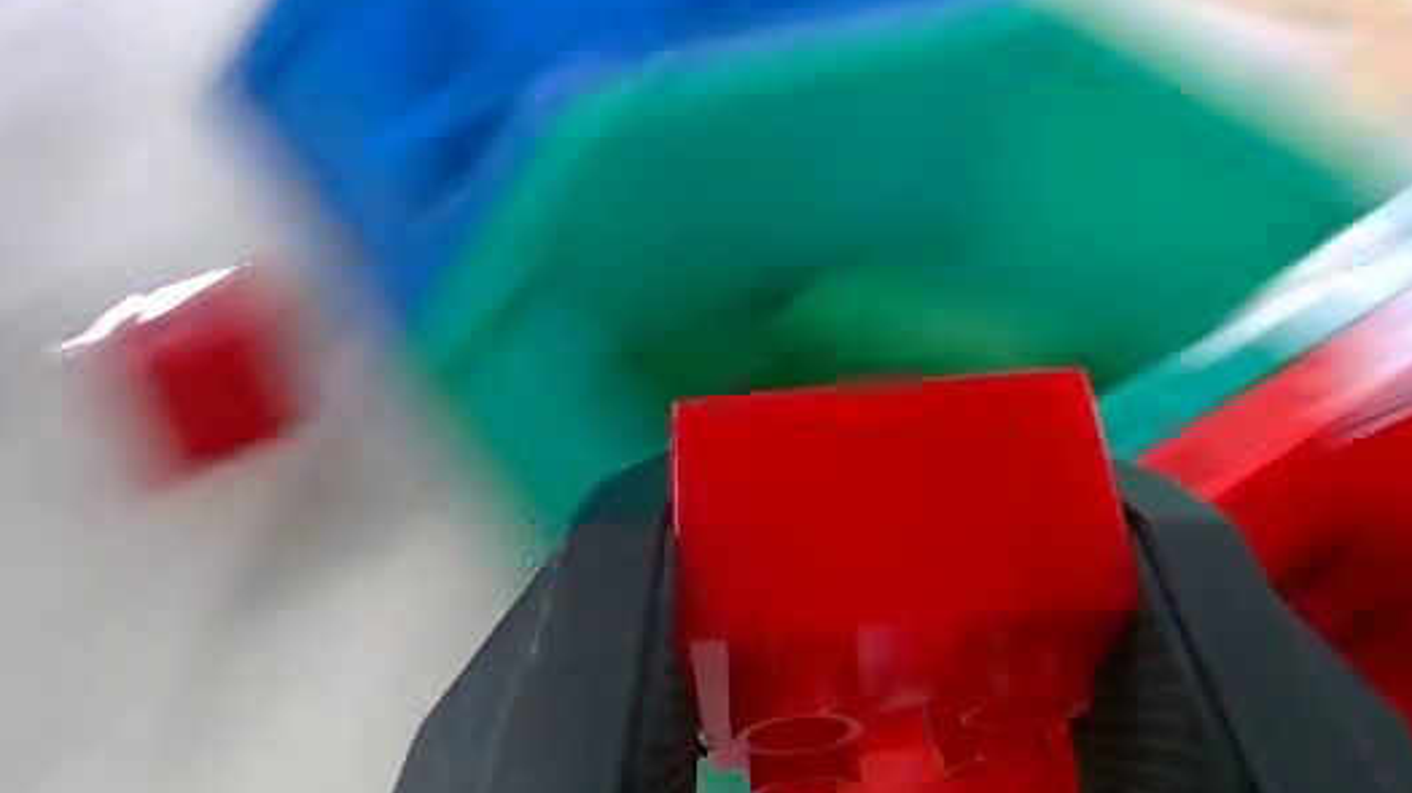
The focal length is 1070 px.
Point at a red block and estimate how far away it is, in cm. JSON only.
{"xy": [905, 568], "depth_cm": 7.2}
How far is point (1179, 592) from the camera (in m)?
0.068
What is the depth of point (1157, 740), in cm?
6.7
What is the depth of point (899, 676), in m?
0.074
